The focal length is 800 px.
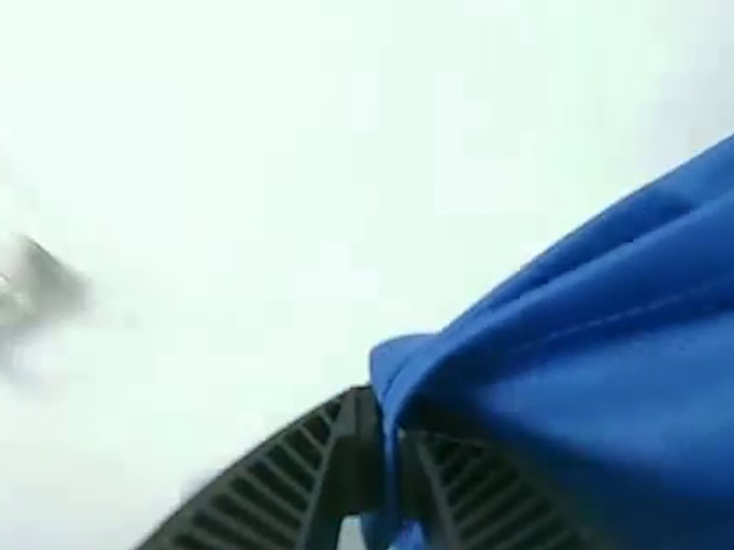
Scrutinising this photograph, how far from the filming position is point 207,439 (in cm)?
68.5

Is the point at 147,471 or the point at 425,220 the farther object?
the point at 147,471

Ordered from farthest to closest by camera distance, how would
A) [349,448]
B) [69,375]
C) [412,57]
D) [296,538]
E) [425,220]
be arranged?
[69,375]
[425,220]
[412,57]
[349,448]
[296,538]

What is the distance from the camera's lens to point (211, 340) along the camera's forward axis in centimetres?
63.9

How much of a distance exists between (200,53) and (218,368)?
0.813 ft

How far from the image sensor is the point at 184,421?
0.68 m

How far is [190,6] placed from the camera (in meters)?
0.53

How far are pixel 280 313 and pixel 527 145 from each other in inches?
8.98

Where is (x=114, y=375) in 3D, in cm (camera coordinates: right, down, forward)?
(-20.0, 8.0, 65.6)

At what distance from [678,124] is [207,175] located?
1.109ft

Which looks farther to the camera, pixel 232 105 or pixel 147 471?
pixel 147 471

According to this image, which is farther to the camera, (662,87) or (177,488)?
(177,488)

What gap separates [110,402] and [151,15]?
311 mm

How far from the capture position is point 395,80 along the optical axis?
1.785ft

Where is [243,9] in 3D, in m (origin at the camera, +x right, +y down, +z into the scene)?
(-0.080, -0.173, 0.529)

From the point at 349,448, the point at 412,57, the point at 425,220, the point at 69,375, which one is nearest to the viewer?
the point at 349,448

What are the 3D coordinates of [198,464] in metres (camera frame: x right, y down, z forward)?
(-0.142, 0.161, 0.696)

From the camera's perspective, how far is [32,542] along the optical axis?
0.73 metres

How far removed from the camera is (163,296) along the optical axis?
62.3cm

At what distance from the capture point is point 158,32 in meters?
0.54

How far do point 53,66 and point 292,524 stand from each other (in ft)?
1.70

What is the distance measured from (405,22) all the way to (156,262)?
0.26 meters

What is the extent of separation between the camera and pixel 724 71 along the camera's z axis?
54.0cm
